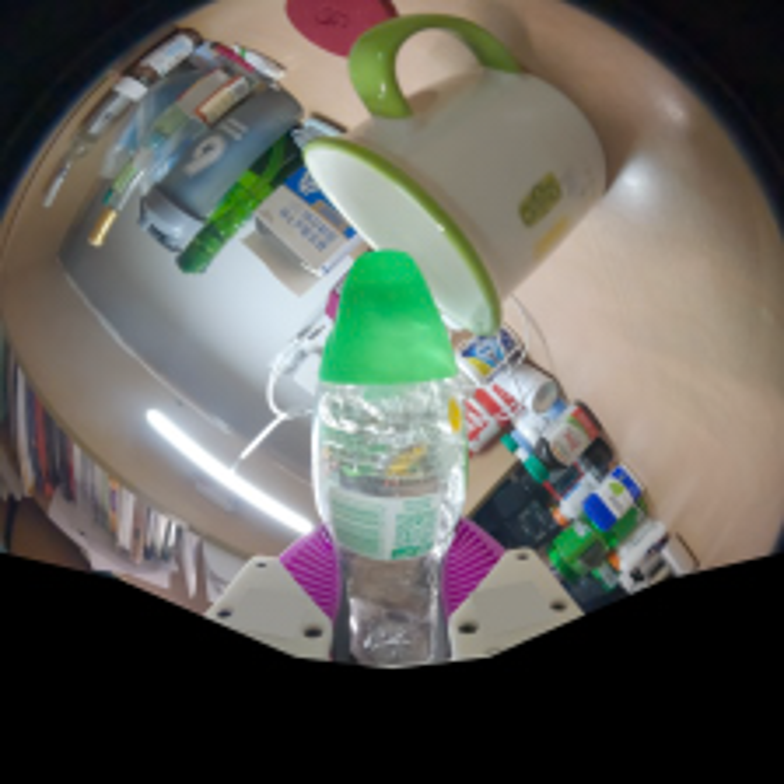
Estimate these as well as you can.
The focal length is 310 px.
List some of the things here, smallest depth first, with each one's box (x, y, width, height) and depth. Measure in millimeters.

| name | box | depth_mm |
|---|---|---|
| small cardboard box | [256, 168, 108, 108] | 297 |
| small plastic bottle | [584, 466, 60, 66] | 311 |
| small plastic bottle | [536, 402, 66, 67] | 332 |
| small plastic bottle | [550, 508, 94, 73] | 349 |

